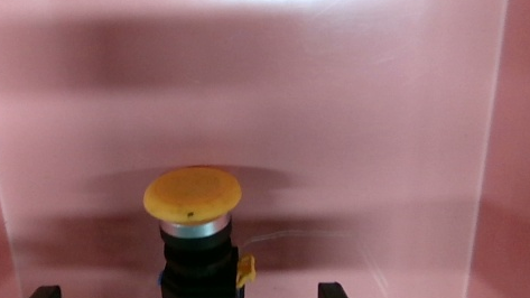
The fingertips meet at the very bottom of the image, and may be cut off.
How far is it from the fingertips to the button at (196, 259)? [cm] 1.4 cm
